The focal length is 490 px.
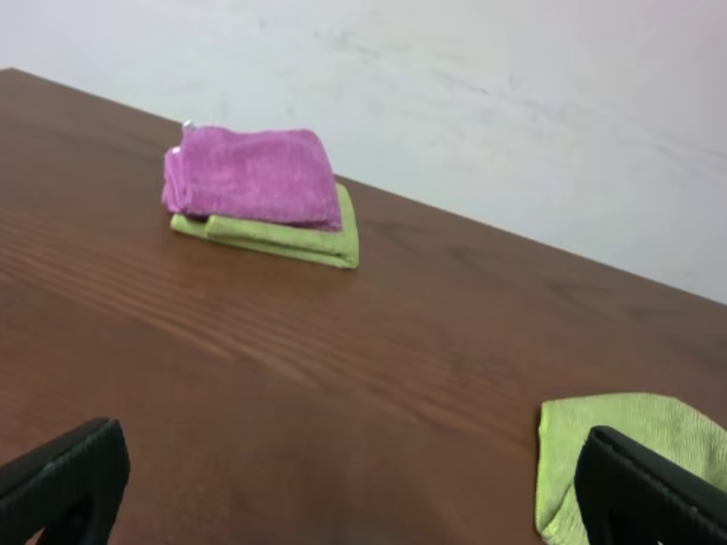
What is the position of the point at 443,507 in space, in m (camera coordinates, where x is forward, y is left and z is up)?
(0.280, -0.045, -0.134)

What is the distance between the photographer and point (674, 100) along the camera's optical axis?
0.551m

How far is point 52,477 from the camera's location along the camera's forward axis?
72mm

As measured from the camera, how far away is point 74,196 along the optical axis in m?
0.431

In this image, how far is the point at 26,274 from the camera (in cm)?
33.6

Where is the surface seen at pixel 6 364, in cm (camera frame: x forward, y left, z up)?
(27.6, 20.6, -5.3)

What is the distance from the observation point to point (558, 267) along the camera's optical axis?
58.1cm

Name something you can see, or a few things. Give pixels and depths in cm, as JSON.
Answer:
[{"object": "cloth", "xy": [679, 445], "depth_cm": 37.1}]

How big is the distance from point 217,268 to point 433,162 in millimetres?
341

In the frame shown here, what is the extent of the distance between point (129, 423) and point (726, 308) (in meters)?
0.682

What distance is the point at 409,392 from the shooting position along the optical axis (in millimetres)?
347

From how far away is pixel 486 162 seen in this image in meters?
0.620

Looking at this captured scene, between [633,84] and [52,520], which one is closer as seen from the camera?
[52,520]

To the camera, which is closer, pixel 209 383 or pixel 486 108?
pixel 209 383

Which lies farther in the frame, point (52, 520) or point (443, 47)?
point (443, 47)

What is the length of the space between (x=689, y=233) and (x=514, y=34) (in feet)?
1.073

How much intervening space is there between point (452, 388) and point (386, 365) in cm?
5.0

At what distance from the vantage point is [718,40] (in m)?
0.518
